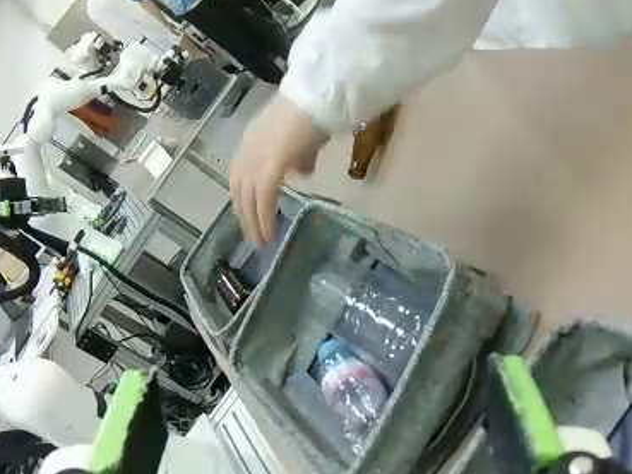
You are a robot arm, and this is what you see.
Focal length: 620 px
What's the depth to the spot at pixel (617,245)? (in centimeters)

48.9 cm

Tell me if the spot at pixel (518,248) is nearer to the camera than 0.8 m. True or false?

True

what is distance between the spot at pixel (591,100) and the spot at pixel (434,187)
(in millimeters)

226 mm

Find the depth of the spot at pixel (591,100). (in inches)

23.9 in

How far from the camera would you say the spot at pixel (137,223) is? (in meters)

2.422 m

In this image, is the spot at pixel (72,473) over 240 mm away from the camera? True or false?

False

